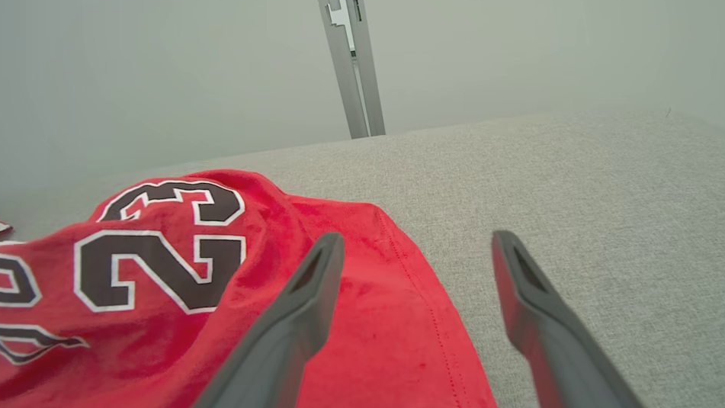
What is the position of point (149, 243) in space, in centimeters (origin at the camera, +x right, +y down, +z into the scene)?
(-11.1, 2.1, 20.8)

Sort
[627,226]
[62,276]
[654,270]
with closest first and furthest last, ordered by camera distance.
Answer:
1. [62,276]
2. [654,270]
3. [627,226]

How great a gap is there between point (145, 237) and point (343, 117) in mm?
615

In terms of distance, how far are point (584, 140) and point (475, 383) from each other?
310 millimetres

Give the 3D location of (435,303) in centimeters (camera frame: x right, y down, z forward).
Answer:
(4.4, 5.9, 21.8)

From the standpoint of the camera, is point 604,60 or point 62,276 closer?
point 62,276

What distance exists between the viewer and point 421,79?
0.734 m

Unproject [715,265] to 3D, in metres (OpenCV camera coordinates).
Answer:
(0.226, 0.039, 0.212)

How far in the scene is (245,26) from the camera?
2.329 feet

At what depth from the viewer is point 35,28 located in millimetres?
737

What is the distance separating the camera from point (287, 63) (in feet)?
2.422

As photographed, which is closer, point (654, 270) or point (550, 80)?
point (654, 270)

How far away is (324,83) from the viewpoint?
0.753m

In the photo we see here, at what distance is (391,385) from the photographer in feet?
0.575

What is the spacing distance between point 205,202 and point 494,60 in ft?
2.104

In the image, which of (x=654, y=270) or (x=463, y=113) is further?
(x=463, y=113)

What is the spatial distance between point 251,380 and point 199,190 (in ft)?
0.648

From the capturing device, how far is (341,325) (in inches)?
7.89

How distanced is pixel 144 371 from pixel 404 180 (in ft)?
0.803

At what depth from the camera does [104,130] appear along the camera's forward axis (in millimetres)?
836

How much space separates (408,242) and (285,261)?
0.088 metres

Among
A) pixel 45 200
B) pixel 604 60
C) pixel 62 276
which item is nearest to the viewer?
pixel 62 276

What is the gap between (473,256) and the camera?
25.7 cm
